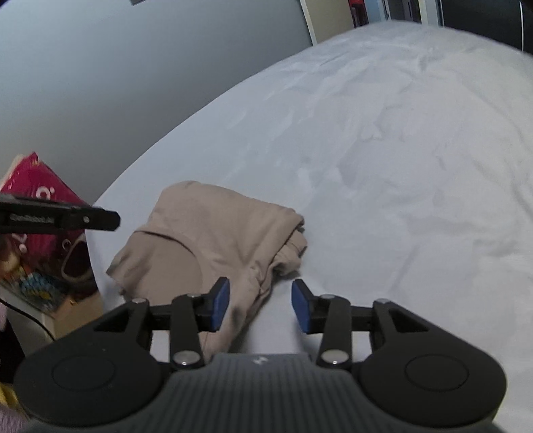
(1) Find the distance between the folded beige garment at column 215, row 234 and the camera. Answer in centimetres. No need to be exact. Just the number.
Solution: 25
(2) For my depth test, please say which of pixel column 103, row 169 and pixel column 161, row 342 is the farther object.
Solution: pixel column 103, row 169
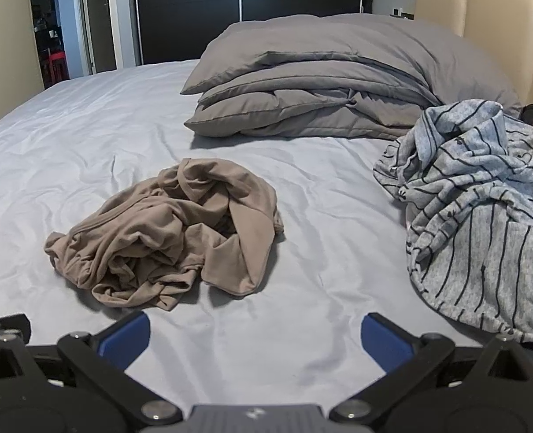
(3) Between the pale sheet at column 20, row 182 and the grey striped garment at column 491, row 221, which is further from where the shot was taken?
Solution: pale sheet
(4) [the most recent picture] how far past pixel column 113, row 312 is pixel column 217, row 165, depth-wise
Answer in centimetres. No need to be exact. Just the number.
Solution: 8
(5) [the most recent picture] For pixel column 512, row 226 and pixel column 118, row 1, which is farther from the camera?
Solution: pixel column 118, row 1
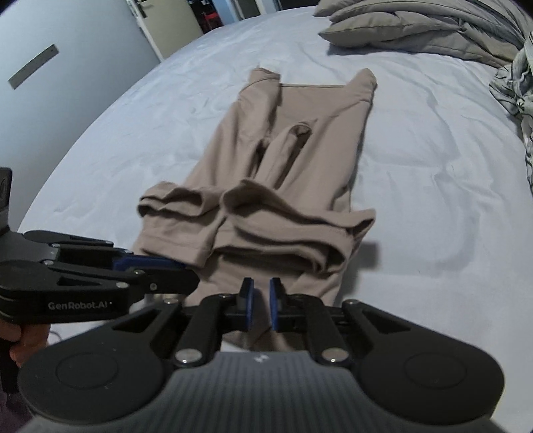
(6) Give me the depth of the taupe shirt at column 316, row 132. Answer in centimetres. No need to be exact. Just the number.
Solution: 24
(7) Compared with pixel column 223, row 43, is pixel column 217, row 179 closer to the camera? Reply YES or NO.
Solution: YES
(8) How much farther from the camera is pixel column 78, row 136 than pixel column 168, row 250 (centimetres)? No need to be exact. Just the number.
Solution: 111
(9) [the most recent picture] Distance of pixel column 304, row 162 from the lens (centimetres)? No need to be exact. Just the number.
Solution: 22
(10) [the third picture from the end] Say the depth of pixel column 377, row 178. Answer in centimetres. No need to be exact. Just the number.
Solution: 28
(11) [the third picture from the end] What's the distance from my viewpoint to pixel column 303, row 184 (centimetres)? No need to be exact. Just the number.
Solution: 31
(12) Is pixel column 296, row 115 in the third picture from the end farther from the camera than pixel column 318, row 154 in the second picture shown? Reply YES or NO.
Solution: NO
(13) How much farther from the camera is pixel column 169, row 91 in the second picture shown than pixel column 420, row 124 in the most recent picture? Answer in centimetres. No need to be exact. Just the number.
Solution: 72
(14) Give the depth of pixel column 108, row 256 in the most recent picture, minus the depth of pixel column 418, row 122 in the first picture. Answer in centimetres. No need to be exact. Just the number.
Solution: -16
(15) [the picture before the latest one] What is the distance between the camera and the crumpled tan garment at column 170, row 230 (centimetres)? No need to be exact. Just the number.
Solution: 31
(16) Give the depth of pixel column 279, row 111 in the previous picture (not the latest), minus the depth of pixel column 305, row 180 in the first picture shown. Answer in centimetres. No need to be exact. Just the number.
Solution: 31
